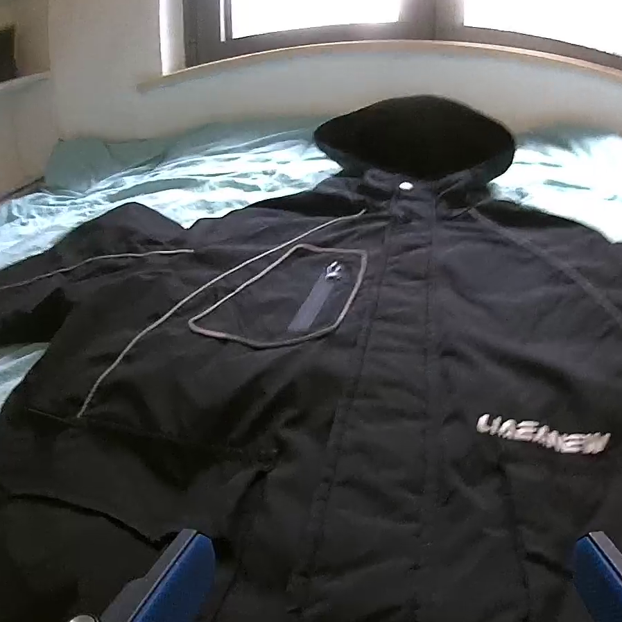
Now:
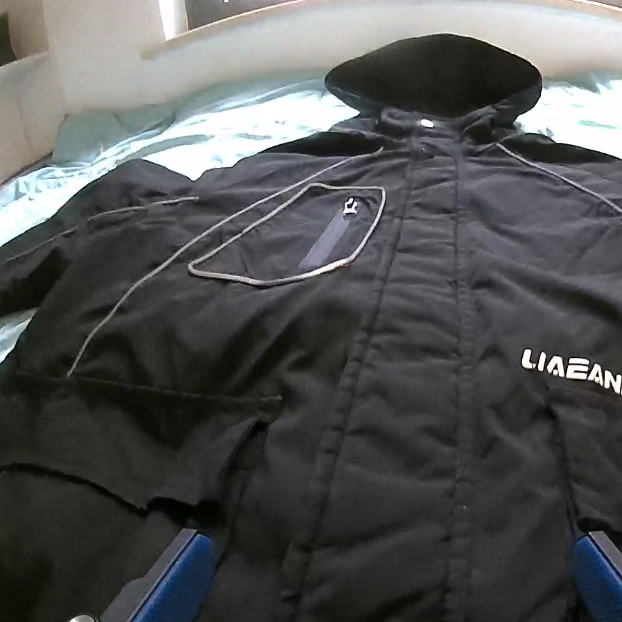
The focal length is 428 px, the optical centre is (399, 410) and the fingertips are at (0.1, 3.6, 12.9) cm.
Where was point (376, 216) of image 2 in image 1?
[357, 281]
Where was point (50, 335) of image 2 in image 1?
[58, 375]
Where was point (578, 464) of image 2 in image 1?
[523, 511]
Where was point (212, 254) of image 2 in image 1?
[210, 311]
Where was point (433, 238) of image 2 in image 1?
[407, 307]
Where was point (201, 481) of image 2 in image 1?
[210, 521]
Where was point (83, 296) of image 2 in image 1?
[88, 340]
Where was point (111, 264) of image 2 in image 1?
[115, 312]
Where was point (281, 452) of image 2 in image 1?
[280, 498]
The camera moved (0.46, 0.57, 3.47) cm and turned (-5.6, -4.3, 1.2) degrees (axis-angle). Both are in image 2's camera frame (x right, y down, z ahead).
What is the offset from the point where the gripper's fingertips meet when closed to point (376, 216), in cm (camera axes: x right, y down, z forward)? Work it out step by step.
Same point in image 1: (357, 281)
Lens distortion: too large to triangulate
Estimated depth ≈ 28.0 cm
Right of the camera ≈ -1.6 cm
Down from the camera ≈ -13.7 cm
From the fingertips = (right, down, depth) − fingertips = (-1.6, -13.7, 28.0) − (0.1, 3.6, 12.9) = (-1.7, -17.3, 15.1) cm
Between the fingers? no
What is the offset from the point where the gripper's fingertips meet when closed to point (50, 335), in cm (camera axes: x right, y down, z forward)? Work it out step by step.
Same point in image 1: (58, 375)
Lens distortion: too large to triangulate
Estimated depth ≈ 19.4 cm
Right of the camera ≈ -21.4 cm
Down from the camera ≈ -4.6 cm
From the fingertips = (right, down, depth) − fingertips = (-21.4, -4.6, 19.4) − (0.1, 3.6, 12.9) = (-21.5, -8.2, 6.5) cm
Between the fingers? no
